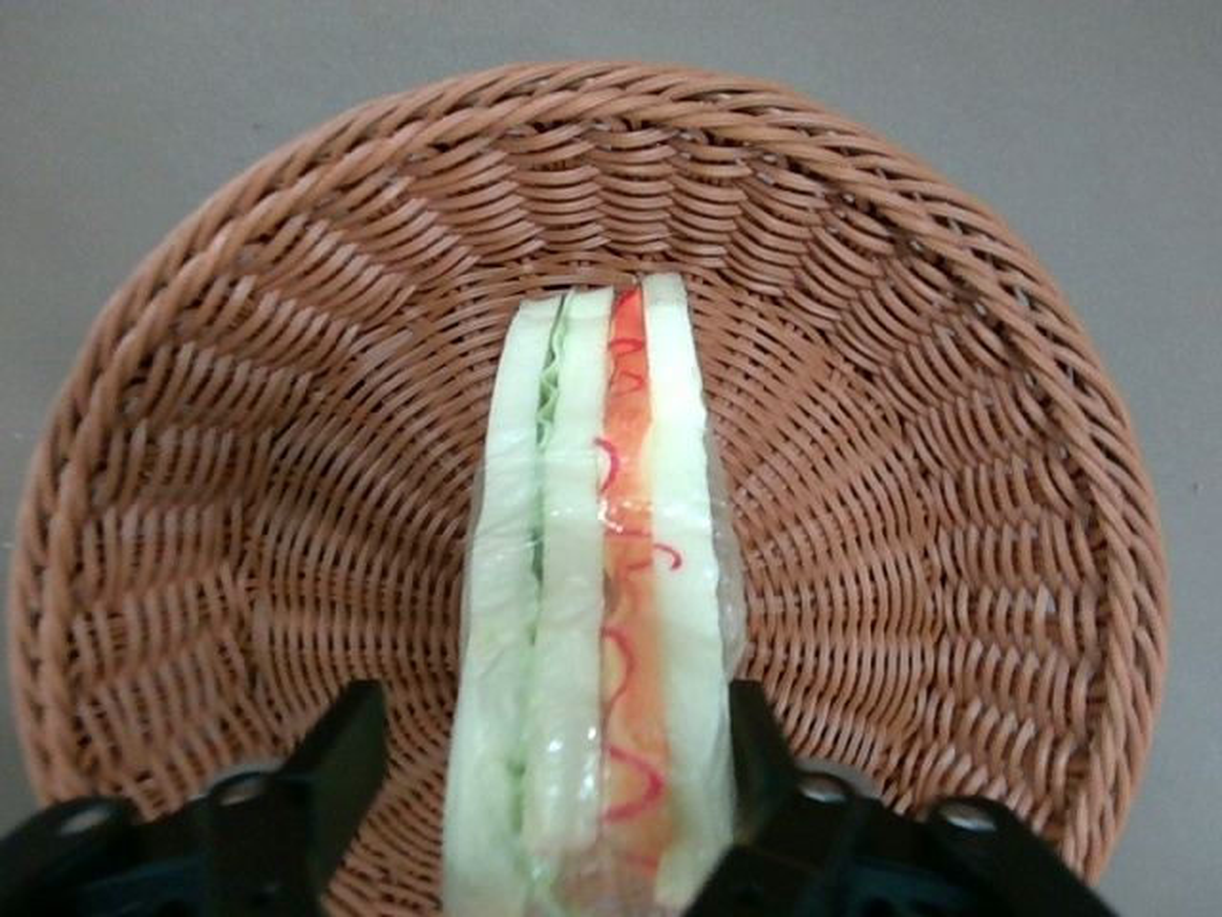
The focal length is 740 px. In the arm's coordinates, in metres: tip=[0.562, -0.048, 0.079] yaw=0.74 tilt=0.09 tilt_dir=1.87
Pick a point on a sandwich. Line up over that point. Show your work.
Sandwich: at (602, 572)
Where the gripper would land: (561, 705)
Offset right in the picture ≈ 0.010 m
Offset up in the picture ≈ 0.033 m
Picture right, in the arm's axes = (cos(yaw), sin(yaw)) = (cos(0.74), sin(0.74)) = (0.738, 0.674)
Picture up, in the arm's axes = (-sin(yaw), cos(yaw)) = (-0.674, 0.738)
Move = offset right * picture right + offset up * picture up = 0.010 * (0.738, 0.674) + 0.033 * (-0.674, 0.738) = (-0.015, 0.031) m
Target = tip + move = (0.562, -0.048) + (-0.015, 0.031) = (0.547, -0.017) m
Distance to move = sqrt((-0.015)^2 + 0.031^2) = 0.034 m
Lined up already (within 0.02 m)? 0.034 >= 0.02, so no
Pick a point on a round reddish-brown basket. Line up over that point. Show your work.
Round reddish-brown basket: at (230, 478)
Where the gripper would land: (561, 705)
Offset right in the picture ≈ -0.097 m
Offset up in the picture ≈ 0.047 m
Picture right, in the arm's axes = (cos(yaw), sin(yaw)) = (cos(0.74), sin(0.74)) = (0.738, 0.674)
Picture up, in the arm's axes = (-sin(yaw), cos(yaw)) = (-0.674, 0.738)
Move = offset right * picture right + offset up * picture up = -0.097 * (0.738, 0.674) + 0.047 * (-0.674, 0.738) = (-0.103, -0.031) m
Target = tip + move = (0.562, -0.048) + (-0.103, -0.031) = (0.459, -0.079) m
Distance to move = sqrt((-0.103)^2 + (-0.031)^2) = 0.108 m
Lined up already (within 0.02 m)? 0.108 >= 0.02, so no
